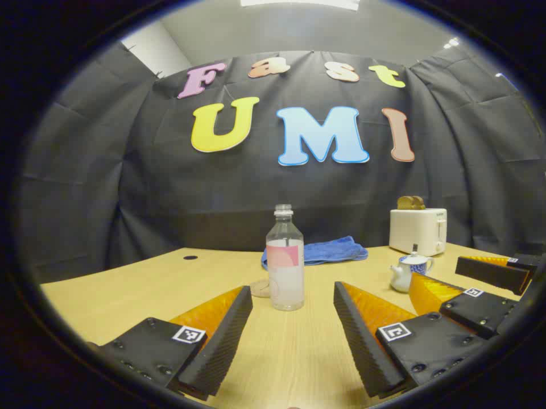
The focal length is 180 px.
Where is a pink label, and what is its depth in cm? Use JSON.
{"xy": [283, 257], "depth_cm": 27.9}
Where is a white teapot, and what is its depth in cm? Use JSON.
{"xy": [414, 263], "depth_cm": 27.1}
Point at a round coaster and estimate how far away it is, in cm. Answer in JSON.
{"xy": [260, 286], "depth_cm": 39.3}
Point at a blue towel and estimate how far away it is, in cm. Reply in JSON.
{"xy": [339, 250], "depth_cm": 59.6}
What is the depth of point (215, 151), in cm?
74.4
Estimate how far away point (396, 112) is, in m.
0.71
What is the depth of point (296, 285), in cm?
28.7
